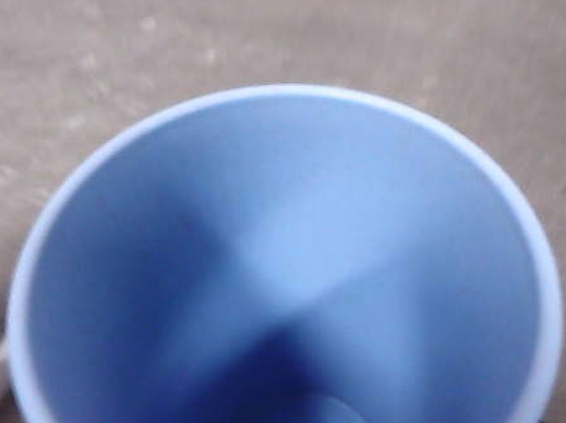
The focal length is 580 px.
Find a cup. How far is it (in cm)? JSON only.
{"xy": [281, 337], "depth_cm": 14.6}
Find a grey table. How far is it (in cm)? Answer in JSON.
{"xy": [26, 81], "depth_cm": 45.9}
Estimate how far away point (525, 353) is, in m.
0.078
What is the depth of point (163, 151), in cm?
10.1
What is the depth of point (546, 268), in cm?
7.9
